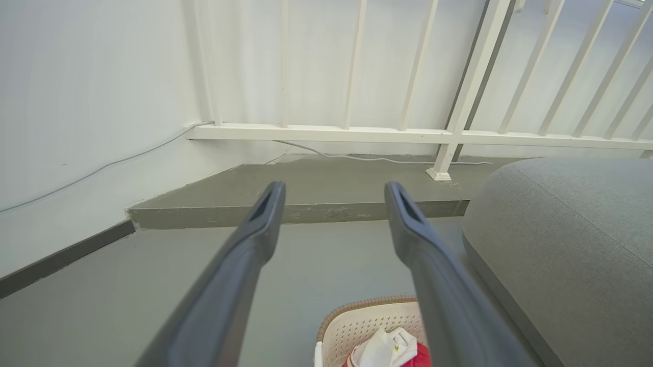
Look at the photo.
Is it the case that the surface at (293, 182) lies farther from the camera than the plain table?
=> I can't see the plain table here.
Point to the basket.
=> (357, 321)
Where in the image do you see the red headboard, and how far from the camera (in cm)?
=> This image doesn't seem to have a red headboard in it.
